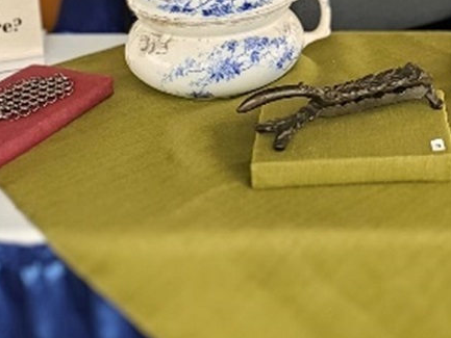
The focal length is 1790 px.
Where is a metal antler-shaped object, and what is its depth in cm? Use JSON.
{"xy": [343, 98], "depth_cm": 210.7}
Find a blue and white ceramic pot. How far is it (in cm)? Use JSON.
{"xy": [219, 25], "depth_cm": 217.3}
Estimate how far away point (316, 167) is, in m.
2.006
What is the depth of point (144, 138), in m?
2.153
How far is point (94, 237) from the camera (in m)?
1.949
